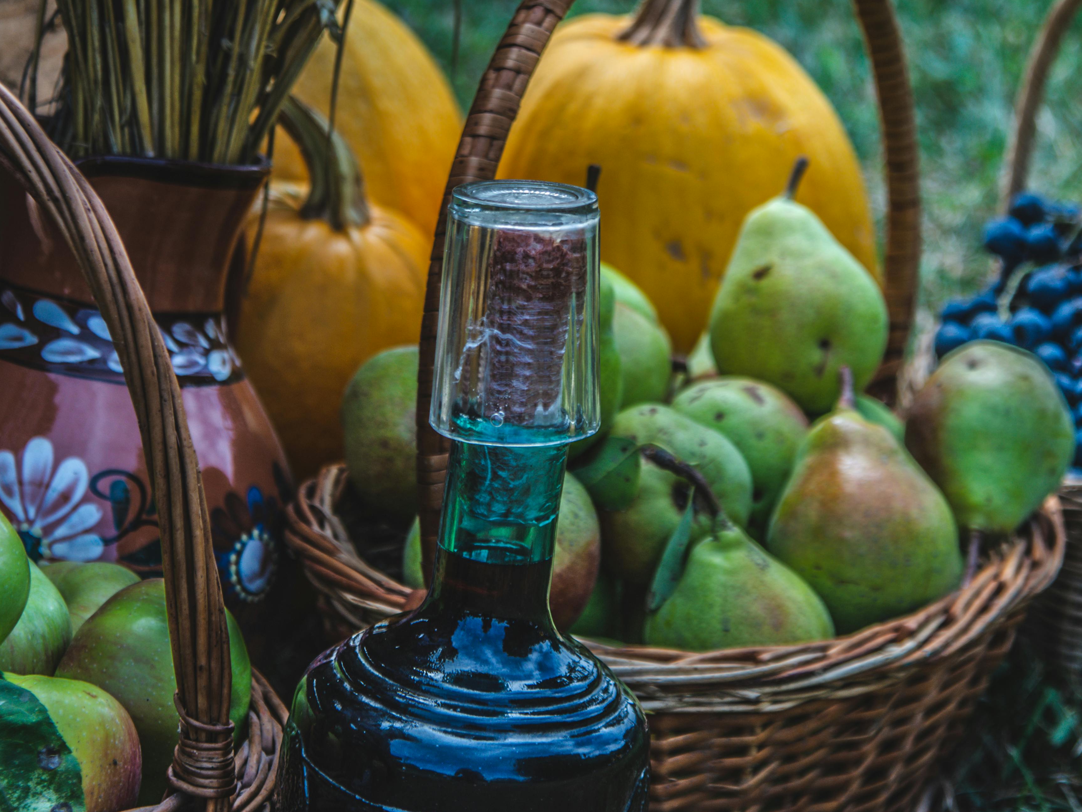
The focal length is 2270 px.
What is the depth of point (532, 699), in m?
0.639
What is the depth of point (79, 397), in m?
0.816
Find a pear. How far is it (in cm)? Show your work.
Position in the image: (863, 521)
Edges: (821, 419), (902, 612)
Size in pixels = sqrt((902 - 821)^2 + (612 - 419)^2) = 209 px
Physical size: about 7.7 cm
Depth = focal length * physical size / size in pixels = 2270 * 7.7 / 209 = 83.6 cm
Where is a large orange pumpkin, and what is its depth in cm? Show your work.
Position in the image: (685, 136)
Edges: (596, 20), (874, 271)
Size in pixels = sqrt((874 - 596)^2 + (271 - 20)^2) = 375 px
Physical size: about 18.6 cm
Depth = focal length * physical size / size in pixels = 2270 * 18.6 / 375 = 112.6 cm
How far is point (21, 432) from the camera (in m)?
0.808
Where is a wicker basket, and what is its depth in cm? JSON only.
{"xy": [761, 710], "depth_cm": 77.4}
